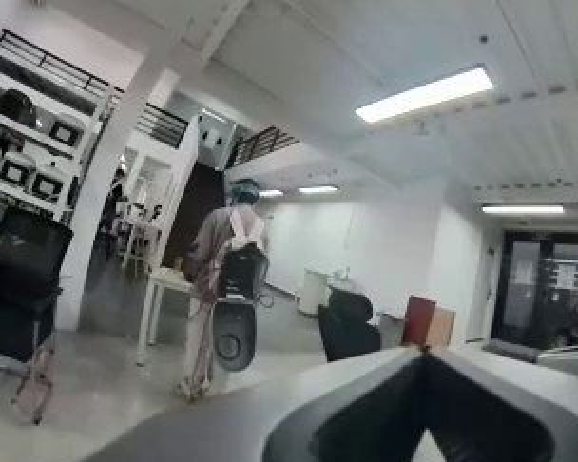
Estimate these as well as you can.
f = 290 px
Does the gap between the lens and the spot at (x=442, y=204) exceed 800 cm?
no
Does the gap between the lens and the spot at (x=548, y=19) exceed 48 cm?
yes
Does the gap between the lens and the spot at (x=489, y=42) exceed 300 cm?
no
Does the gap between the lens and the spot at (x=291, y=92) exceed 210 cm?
yes
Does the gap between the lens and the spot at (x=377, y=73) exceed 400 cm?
no
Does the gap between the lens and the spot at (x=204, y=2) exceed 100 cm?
yes
